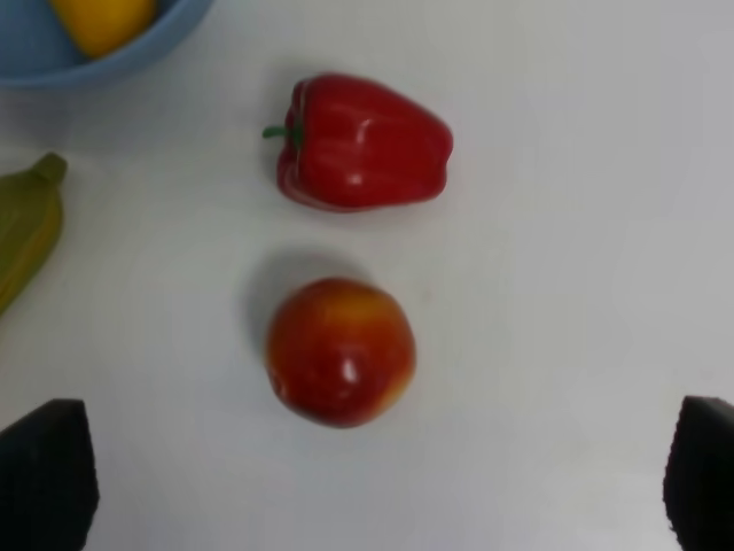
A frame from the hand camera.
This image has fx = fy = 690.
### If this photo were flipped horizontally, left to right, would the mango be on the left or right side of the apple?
Right.

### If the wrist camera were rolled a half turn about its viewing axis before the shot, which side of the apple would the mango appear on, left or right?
Right.

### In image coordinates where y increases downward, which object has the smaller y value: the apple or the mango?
The mango.

